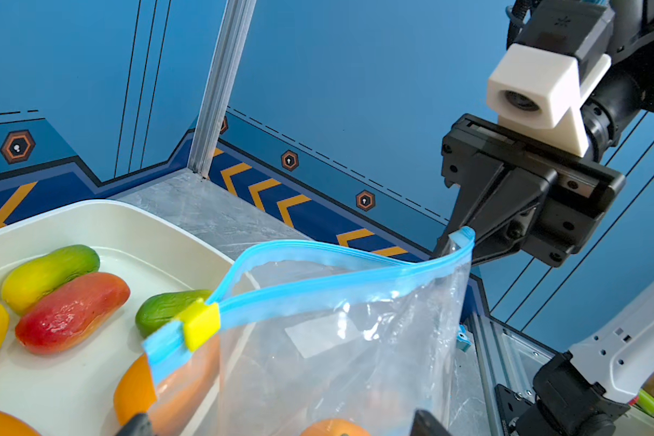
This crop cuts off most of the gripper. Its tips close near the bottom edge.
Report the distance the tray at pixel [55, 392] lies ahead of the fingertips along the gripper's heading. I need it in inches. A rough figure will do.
Close to 7 in.

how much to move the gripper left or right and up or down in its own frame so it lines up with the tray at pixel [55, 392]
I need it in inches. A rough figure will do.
It's 9 in to the left and 8 in down.

